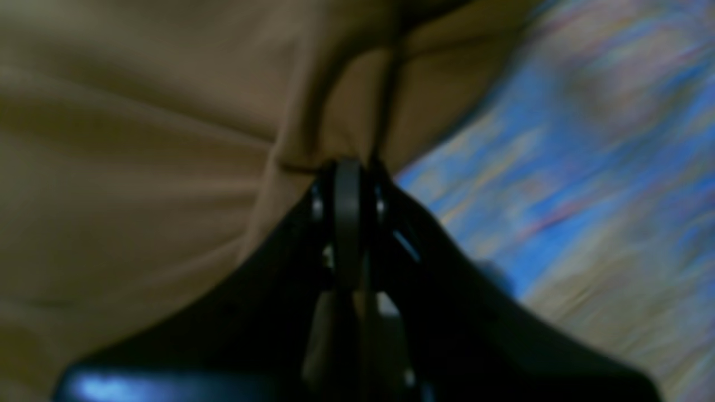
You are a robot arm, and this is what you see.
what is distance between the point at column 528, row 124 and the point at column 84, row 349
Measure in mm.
198 millimeters
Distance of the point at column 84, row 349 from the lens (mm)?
116 millimeters
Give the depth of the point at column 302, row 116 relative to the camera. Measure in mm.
118 millimeters
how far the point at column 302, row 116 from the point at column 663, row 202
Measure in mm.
152 millimeters
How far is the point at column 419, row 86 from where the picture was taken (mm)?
122 millimeters
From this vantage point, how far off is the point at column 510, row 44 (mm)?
130 millimeters
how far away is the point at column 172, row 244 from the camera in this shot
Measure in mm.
121 millimeters
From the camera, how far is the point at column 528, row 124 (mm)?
128 millimeters
